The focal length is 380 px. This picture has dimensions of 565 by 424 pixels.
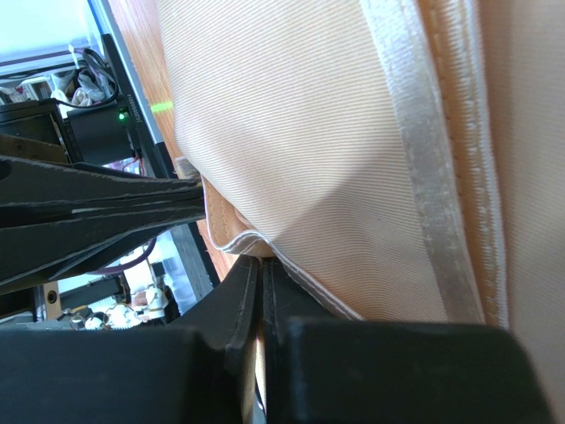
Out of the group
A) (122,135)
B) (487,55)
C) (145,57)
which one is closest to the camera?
(487,55)

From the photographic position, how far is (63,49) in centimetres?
65.9

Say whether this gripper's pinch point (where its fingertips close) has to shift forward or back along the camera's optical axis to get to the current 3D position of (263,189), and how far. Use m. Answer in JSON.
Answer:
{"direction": "back", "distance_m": 0.025}

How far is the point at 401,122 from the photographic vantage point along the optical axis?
0.260 feet

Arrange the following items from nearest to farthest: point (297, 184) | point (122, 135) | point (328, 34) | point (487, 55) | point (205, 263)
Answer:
point (487, 55) → point (328, 34) → point (297, 184) → point (205, 263) → point (122, 135)

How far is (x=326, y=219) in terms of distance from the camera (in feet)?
0.350

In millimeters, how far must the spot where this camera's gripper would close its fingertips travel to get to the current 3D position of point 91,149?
300

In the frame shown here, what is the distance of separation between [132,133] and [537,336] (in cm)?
38.4

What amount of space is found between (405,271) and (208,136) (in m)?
0.085

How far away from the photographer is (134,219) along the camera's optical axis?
0.135 m

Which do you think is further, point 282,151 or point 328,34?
point 282,151

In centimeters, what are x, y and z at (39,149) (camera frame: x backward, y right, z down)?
(-15.9, -10.6, -2.7)

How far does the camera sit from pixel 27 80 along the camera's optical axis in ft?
2.121

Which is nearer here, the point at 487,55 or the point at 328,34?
the point at 487,55

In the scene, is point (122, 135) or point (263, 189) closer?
point (263, 189)

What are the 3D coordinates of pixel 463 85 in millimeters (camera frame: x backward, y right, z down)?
(-69, 32, -22)

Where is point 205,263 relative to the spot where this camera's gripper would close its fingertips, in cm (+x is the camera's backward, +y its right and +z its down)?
(-19.8, -6.2, 3.1)

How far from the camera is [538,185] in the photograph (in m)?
0.067

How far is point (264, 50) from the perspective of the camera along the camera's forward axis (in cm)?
10.6

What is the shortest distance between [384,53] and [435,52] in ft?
0.035

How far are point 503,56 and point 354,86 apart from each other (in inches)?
1.23

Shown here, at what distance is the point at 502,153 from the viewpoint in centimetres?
6.9

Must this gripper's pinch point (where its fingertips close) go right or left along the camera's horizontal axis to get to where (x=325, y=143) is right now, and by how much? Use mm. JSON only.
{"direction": "right", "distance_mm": 20}

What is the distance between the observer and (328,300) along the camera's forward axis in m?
0.103

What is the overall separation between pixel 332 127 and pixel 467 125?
0.109 ft

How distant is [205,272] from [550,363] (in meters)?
0.304

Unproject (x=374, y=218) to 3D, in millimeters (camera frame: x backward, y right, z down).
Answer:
(-95, 22, 2)
